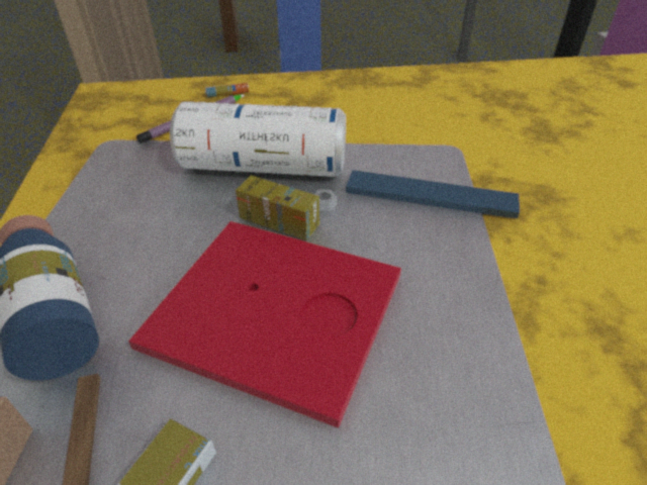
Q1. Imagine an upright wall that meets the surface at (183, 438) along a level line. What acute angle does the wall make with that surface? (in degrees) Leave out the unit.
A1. 90

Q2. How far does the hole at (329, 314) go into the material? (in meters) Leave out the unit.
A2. 0.003

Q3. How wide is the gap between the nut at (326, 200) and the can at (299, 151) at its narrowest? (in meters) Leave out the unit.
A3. 0.016

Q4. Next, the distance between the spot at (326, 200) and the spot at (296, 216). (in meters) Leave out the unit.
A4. 0.040

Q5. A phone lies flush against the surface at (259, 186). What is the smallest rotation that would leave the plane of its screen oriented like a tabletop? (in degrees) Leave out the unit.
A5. 0

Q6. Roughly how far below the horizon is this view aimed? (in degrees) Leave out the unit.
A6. 42

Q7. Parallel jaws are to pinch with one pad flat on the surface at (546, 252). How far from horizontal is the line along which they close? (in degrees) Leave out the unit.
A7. 90

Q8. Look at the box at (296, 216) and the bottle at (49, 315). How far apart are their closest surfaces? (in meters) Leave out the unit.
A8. 0.112

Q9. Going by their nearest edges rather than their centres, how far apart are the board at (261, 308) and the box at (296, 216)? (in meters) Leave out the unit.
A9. 0.008

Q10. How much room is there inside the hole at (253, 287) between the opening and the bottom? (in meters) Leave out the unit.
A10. 0.005

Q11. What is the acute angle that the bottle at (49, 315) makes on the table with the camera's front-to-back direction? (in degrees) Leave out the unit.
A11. 31

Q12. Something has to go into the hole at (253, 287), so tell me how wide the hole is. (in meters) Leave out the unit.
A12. 0.006

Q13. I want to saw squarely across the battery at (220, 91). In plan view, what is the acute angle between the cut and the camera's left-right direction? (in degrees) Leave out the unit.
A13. 75

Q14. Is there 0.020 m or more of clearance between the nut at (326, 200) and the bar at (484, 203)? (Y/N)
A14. N

